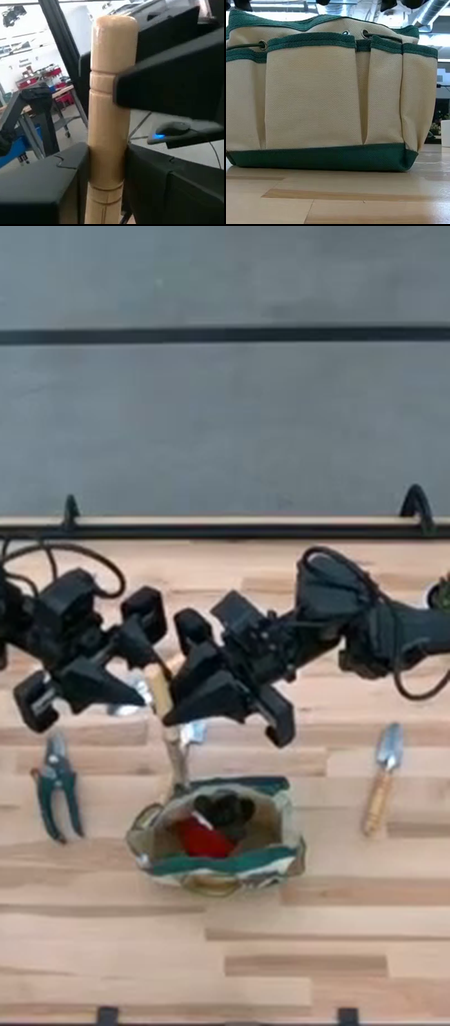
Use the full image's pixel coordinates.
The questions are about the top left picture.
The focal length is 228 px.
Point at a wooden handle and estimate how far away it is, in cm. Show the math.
Location: (105, 162)
Endpoints: (88, 126), (129, 129)
Size in pixels = √((129 − 88)² + (129 − 126)²) = 41 px
Actual size ≈ 1.7 cm
Distance from the camera = focal length × actual size ÷ size in pixels = 228 × 1.7 ÷ 41 = 9.5 cm
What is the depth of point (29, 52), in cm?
440.2
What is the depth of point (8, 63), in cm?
422.5
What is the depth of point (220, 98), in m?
0.081
